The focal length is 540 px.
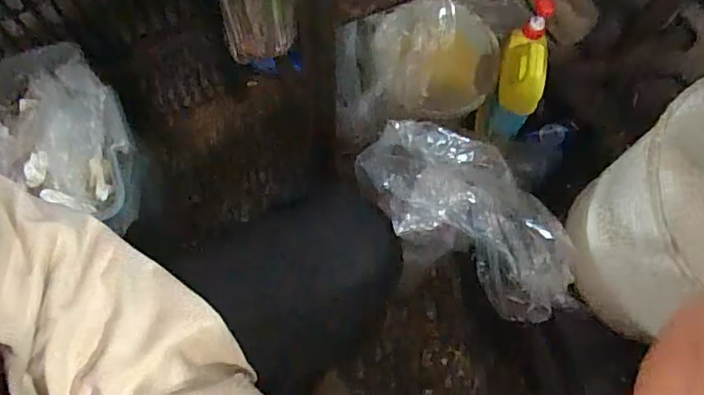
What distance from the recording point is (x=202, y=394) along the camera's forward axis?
0.383 meters

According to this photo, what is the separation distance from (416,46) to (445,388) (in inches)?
21.59

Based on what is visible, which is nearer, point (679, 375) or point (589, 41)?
point (679, 375)

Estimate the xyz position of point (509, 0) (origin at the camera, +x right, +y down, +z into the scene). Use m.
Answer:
(0.279, -0.350, 0.962)

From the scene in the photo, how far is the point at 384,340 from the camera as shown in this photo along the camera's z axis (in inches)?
35.39

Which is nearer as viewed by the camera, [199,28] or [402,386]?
[199,28]

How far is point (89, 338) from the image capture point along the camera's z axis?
1.305ft

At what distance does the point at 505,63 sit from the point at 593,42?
0.674 ft

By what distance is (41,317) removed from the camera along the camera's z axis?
38.5cm

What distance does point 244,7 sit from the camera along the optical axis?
0.736 m

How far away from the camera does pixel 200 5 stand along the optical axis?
749mm

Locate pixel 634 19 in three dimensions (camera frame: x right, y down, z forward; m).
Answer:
(0.460, -0.289, 0.882)

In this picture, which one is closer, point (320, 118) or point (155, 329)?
point (155, 329)

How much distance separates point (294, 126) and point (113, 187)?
0.355 m

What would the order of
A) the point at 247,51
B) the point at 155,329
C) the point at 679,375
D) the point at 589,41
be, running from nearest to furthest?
the point at 679,375 → the point at 155,329 → the point at 247,51 → the point at 589,41

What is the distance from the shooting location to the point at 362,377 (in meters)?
0.889

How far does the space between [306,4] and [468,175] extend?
0.436m

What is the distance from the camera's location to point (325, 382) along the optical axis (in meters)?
0.892

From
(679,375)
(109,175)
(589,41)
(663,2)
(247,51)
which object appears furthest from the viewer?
(589,41)

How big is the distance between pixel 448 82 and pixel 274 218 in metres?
0.376

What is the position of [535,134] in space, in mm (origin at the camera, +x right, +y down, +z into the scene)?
(336, -115, 993)

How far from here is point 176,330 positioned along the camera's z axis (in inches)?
15.62

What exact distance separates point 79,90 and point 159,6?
0.158 m
